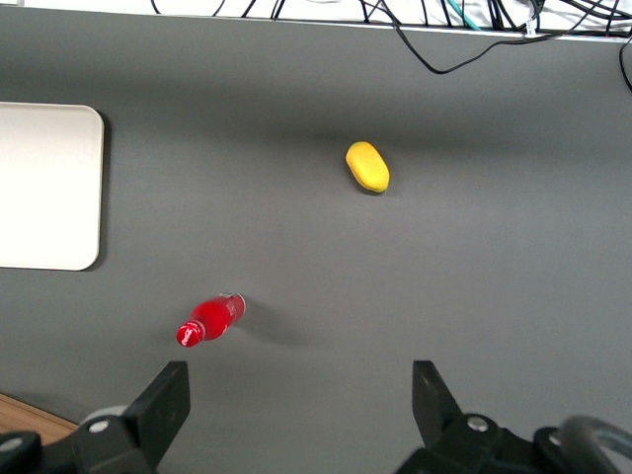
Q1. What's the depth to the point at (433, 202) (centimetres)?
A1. Depth: 62.9 cm.

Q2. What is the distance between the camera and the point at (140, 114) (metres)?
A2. Somewhere near 0.641 m.

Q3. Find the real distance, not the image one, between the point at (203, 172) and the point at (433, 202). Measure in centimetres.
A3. Straight line: 37.4 cm.

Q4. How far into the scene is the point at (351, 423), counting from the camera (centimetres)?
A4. About 64.8 cm from the camera.

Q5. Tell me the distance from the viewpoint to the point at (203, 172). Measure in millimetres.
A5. I'd estimate 638 mm.

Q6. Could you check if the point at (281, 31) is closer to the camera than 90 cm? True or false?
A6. True

